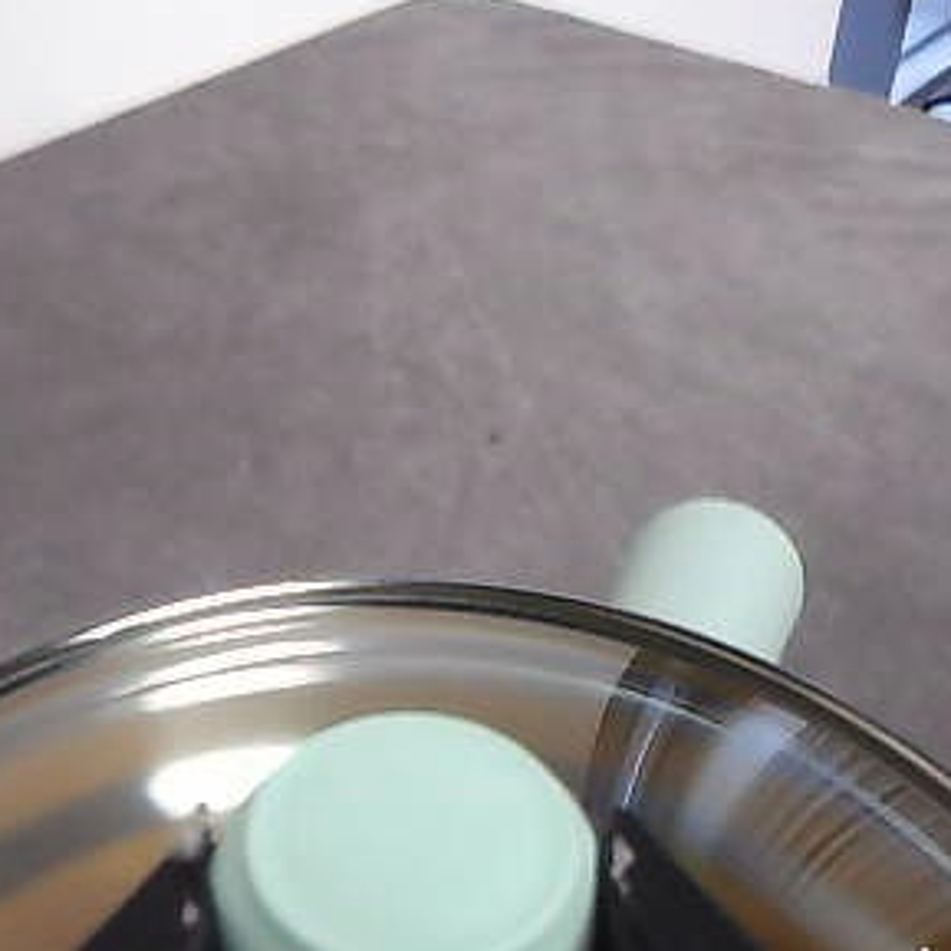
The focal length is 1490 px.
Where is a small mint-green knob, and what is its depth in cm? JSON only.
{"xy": [403, 876], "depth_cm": 10.6}
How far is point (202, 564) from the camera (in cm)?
44.0
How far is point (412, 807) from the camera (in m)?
0.111
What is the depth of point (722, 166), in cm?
67.6
